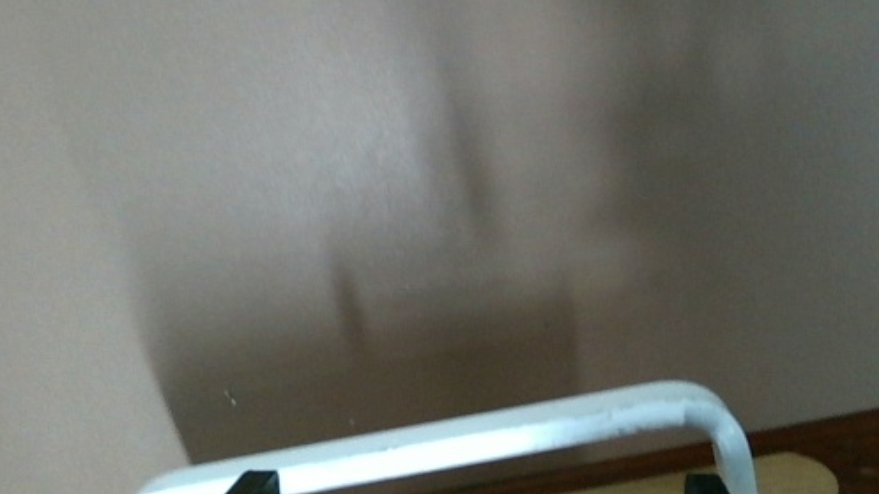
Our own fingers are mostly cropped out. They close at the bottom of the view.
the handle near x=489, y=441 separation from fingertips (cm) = 1.2
